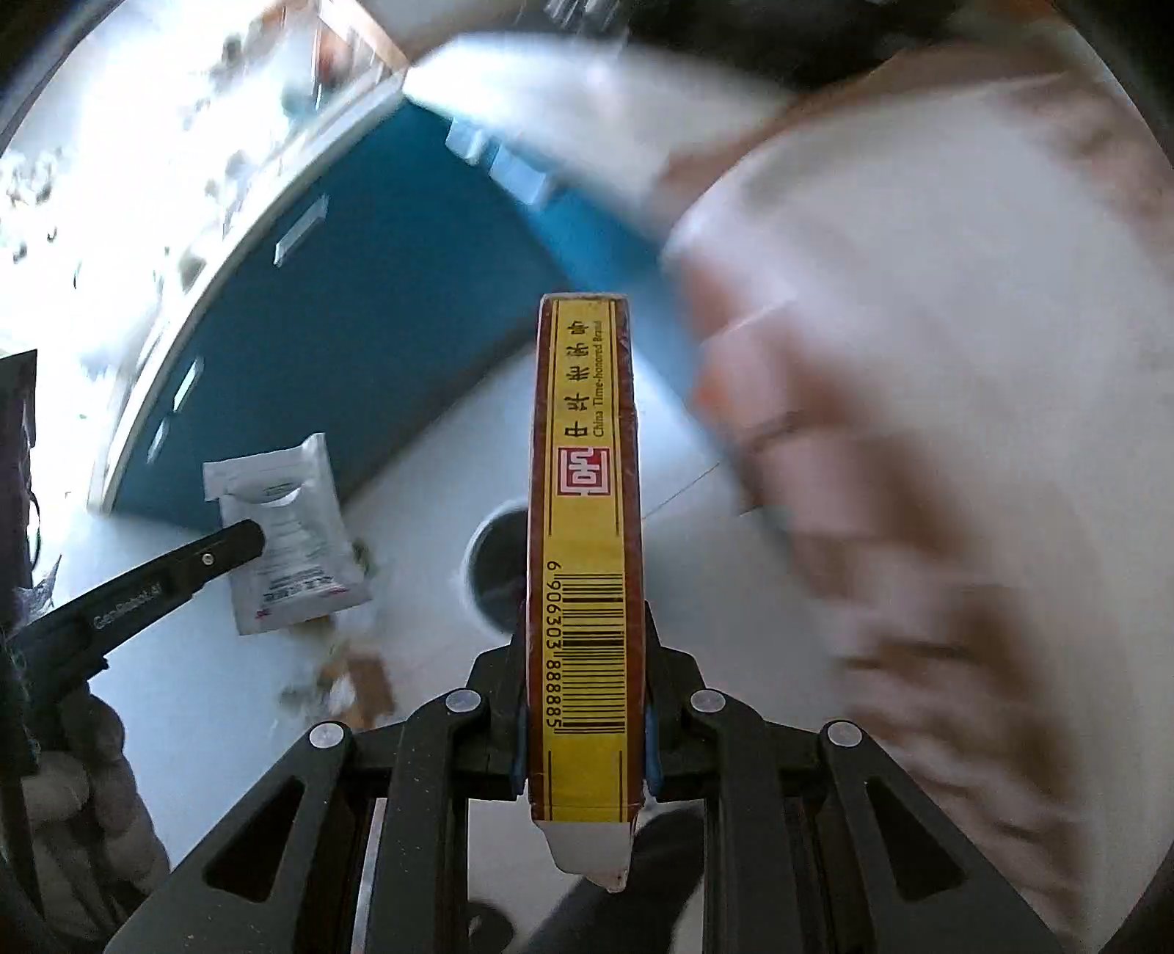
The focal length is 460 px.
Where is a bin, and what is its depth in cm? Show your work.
Pixel: (500, 573)
Opposite edges: (491, 630), (495, 509)
Size in pixels = sqrt((495 - 491)^2 + (630 - 509)^2) = 121 px
Physical size ≈ 20.3 cm
Depth = focal length * physical size / size in pixels = 460 * 20.3 / 121 = 77.2 cm
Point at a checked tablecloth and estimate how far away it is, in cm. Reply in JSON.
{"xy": [918, 441], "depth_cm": 11.6}
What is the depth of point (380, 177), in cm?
58.5
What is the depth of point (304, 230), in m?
0.586
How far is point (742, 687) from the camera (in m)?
0.738
